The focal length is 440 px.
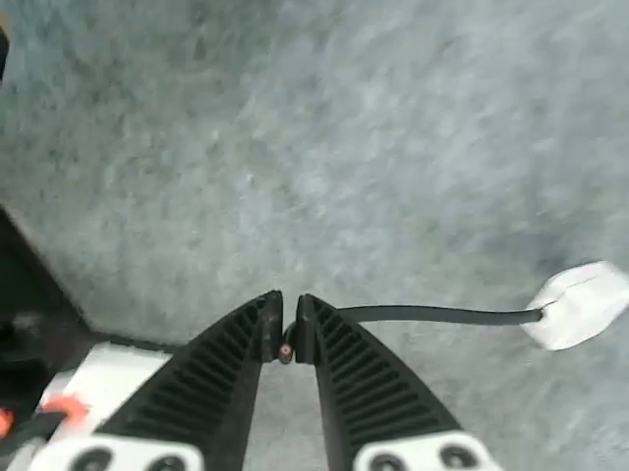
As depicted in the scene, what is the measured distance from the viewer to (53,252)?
0.217 m

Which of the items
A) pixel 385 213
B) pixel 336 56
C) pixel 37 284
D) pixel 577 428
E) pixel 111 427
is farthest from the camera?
pixel 577 428

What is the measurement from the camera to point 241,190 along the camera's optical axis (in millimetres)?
195

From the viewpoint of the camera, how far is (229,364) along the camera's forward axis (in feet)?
0.321

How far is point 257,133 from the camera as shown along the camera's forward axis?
0.181m

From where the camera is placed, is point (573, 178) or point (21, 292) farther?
point (21, 292)

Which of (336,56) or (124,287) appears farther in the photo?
(124,287)

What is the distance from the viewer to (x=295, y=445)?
0.281 meters

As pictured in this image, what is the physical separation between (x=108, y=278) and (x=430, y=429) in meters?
0.191

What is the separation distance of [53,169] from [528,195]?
0.205m

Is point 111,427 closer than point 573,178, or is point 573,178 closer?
point 111,427

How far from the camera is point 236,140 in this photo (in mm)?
183

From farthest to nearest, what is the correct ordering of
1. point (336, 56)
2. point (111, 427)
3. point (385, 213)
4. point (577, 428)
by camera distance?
1. point (577, 428)
2. point (385, 213)
3. point (336, 56)
4. point (111, 427)

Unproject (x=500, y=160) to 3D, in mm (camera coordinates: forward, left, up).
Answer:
(182, -72, 31)

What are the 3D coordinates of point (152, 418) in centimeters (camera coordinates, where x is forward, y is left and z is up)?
(8.1, 3.1, -3.3)

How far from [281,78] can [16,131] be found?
0.378 ft

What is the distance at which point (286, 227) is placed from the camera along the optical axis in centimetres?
20.3

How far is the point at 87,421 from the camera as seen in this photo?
25.1cm

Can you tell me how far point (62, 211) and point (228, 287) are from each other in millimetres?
83

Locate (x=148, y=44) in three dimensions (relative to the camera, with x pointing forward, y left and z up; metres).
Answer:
(0.166, 0.066, 0.071)

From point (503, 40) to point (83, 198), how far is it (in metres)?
0.185

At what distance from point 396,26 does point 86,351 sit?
8.86 inches

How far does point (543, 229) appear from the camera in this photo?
7.75 inches
